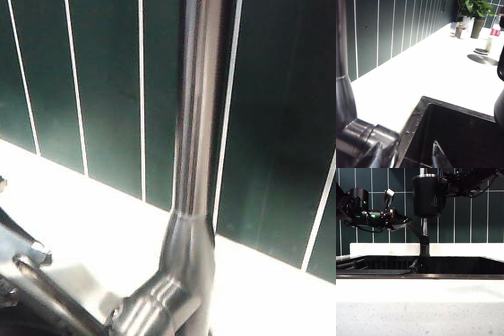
(1) Compute the depth of the faucet at pixel x=197, y=150 in camera coordinates.
Solution: 236 mm
(2) How far back from the lens is the white desk at pixel x=305, y=330?
Solution: 344 mm
(3) From the camera's viewpoint, is pixel x=3, y=141 closer in than the dark green tiled wall at pixel x=107, y=78? Return a boolean.
Solution: false
